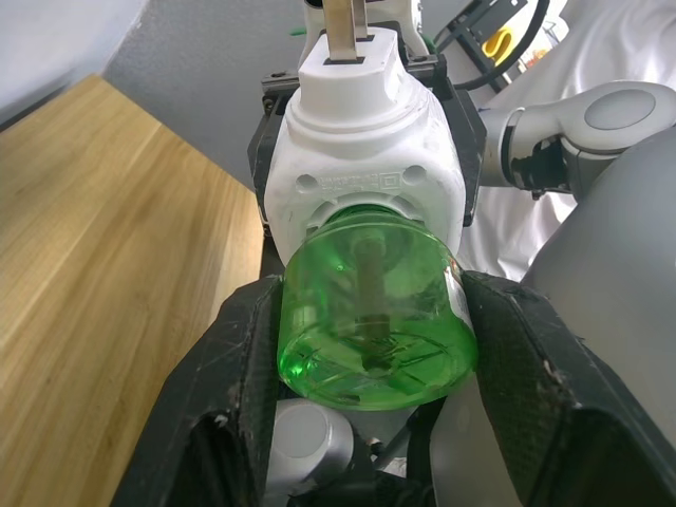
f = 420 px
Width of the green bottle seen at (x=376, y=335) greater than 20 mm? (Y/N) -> Y.
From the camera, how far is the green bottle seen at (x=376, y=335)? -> 8.0 cm.
